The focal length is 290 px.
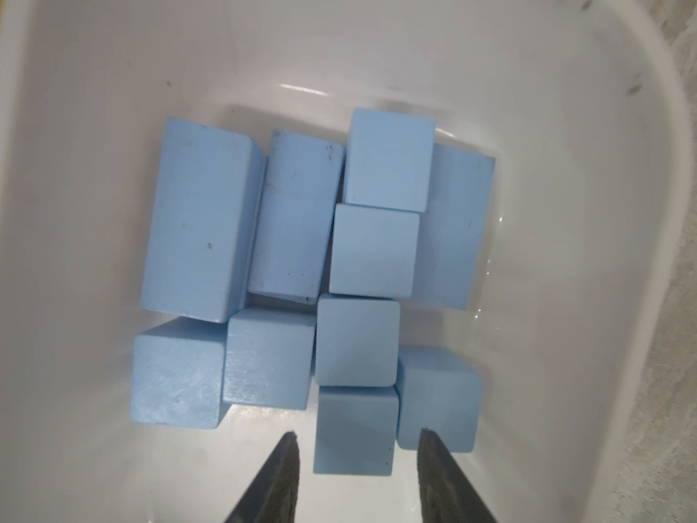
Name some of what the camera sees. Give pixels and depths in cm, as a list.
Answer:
- white tub (88,68): 8.0 cm
- blue cube (353,430): 10.5 cm

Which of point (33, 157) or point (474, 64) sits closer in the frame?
point (33, 157)

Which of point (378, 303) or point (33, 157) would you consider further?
point (378, 303)

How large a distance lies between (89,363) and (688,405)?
278mm

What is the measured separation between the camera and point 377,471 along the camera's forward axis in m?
0.11

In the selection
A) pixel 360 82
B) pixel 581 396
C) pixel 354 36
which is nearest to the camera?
pixel 581 396

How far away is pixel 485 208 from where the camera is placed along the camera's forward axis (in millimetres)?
123

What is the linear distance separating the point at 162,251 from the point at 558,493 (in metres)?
0.15

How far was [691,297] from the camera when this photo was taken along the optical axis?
14.7 cm

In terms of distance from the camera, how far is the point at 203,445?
5.36 inches

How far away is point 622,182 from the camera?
0.09 metres

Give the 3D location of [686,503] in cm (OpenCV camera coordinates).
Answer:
(18.9, 12.5, 15.0)

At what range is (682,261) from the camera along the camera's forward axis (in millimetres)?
146

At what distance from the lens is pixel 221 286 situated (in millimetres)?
104

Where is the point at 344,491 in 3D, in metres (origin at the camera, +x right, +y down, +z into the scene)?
(-0.002, 0.106, 0.139)

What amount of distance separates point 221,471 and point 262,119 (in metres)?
0.15

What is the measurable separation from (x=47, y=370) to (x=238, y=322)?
5.1 cm

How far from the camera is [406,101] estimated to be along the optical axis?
13.1cm
